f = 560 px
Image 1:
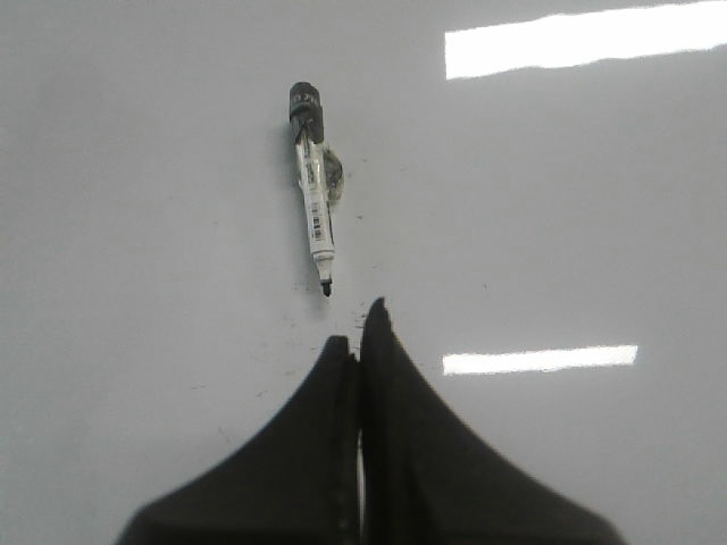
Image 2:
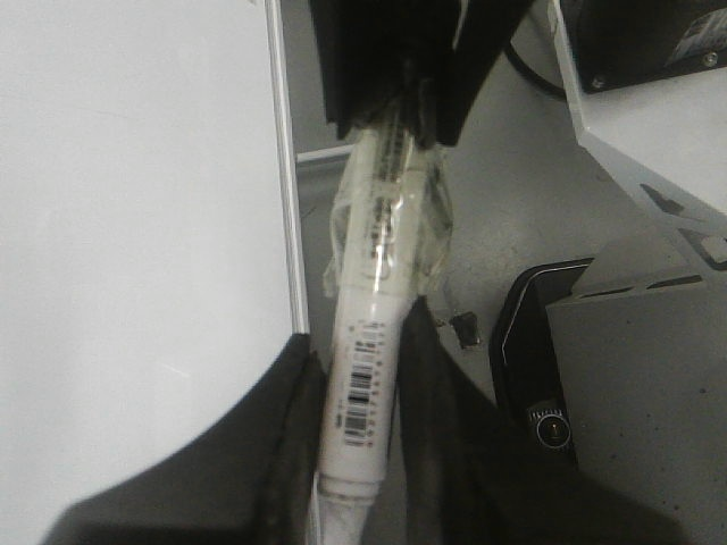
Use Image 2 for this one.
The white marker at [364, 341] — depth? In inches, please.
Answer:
4.5 inches
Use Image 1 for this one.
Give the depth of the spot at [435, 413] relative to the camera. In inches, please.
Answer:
3.5 inches
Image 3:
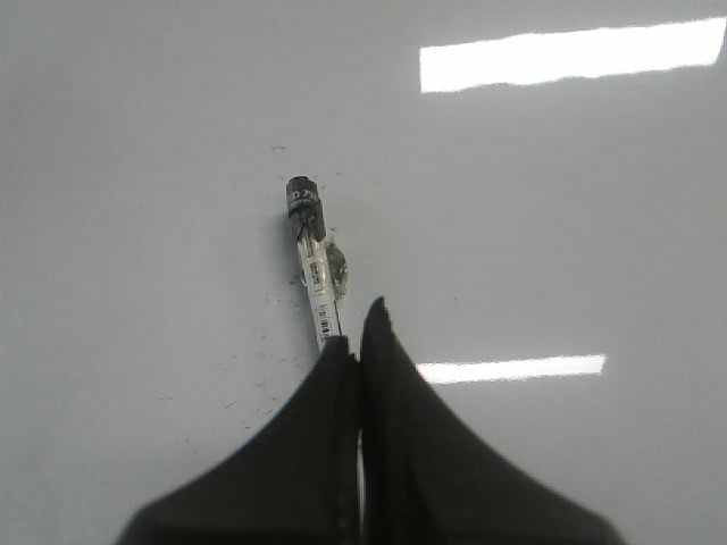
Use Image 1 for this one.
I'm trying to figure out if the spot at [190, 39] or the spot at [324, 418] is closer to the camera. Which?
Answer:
the spot at [324, 418]
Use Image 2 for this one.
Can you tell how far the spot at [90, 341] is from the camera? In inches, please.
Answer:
12.8 inches
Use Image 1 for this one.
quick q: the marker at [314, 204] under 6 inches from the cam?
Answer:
no
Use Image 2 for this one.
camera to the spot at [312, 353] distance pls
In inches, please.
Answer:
4.6 inches
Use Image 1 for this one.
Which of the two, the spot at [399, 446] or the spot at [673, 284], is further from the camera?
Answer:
the spot at [673, 284]
